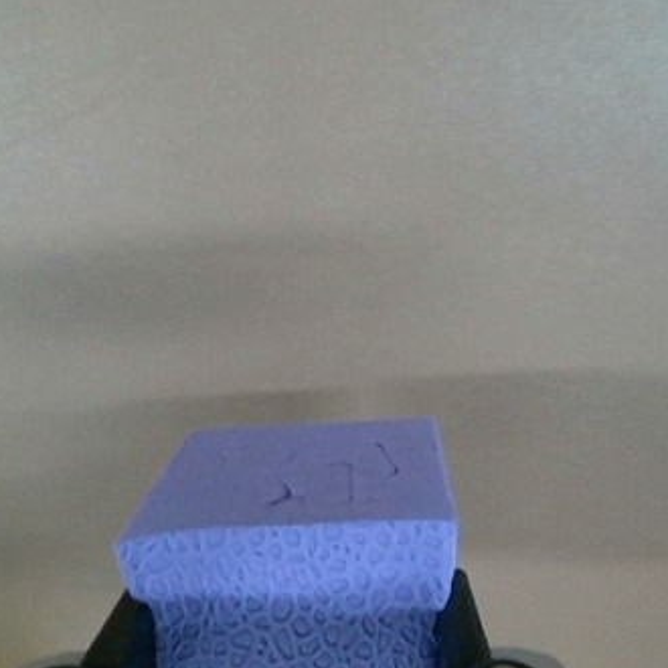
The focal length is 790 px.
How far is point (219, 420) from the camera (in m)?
0.269
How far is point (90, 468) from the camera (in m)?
0.276
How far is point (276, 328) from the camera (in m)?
0.261
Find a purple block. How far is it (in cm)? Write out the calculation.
Position in the image: (294, 612)
Opposite edges: (152, 612), (440, 612)
Span in pixels = 440 - 152 = 288 px
Physical span ≈ 5.1 cm
Distance = focal length * physical span / span in pixels = 790 * 5.1 / 288 = 14.0 cm
